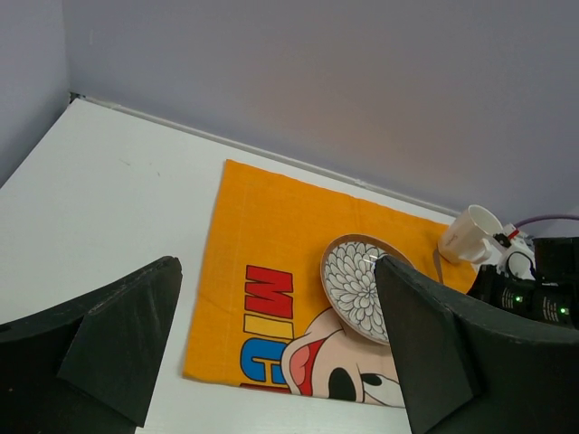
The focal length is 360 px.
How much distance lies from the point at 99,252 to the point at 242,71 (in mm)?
398

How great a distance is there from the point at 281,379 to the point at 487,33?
2.101 feet

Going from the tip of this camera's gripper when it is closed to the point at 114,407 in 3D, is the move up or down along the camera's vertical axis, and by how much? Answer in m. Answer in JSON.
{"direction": "down", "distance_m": 0.034}

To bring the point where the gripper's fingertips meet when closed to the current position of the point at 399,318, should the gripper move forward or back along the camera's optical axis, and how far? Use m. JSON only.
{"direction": "back", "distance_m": 0.030}

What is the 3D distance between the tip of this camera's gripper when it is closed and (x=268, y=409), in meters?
0.338

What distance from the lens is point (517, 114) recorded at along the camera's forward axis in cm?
70.4

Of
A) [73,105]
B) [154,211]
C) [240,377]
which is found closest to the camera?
[240,377]

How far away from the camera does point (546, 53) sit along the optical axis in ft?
2.029

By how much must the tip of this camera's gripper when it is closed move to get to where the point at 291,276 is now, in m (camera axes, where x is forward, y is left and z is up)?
(0.405, -0.005, -0.068)

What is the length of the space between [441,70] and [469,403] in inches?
27.17

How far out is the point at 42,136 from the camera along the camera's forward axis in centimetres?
60.4

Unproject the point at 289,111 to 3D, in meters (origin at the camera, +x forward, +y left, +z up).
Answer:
(0.701, 0.004, 0.219)

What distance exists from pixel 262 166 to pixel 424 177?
384 mm

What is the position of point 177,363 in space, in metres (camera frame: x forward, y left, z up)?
(0.412, 0.134, -0.165)

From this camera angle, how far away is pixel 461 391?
7.7 centimetres

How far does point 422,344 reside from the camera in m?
0.099

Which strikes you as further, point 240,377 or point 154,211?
point 154,211

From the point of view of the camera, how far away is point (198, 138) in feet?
2.279

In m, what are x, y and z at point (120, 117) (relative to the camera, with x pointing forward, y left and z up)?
(0.651, 0.318, 0.195)

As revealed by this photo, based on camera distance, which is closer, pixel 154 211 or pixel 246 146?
pixel 154 211

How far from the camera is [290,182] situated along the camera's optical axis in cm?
70.8

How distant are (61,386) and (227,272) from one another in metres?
0.446

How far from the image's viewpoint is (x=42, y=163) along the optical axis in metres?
0.520

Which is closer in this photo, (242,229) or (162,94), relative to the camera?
(242,229)

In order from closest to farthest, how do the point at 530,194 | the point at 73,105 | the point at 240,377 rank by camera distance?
1. the point at 240,377
2. the point at 73,105
3. the point at 530,194

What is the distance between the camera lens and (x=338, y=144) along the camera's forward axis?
75.7 cm

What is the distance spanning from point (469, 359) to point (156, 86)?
71.8 cm
